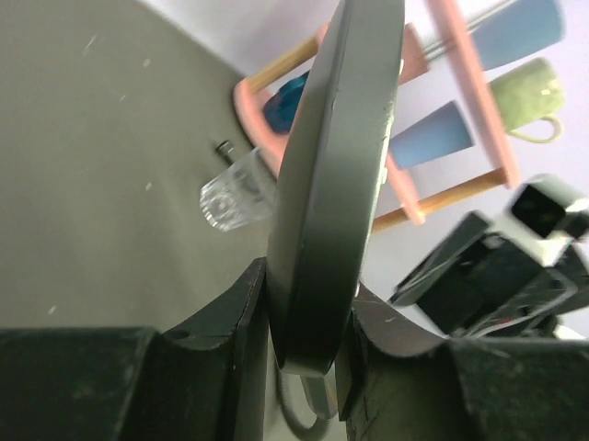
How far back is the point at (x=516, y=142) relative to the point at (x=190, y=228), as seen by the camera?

405 millimetres

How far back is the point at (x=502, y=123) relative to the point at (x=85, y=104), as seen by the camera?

216 millimetres

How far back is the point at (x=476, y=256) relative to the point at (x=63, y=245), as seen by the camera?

41 millimetres

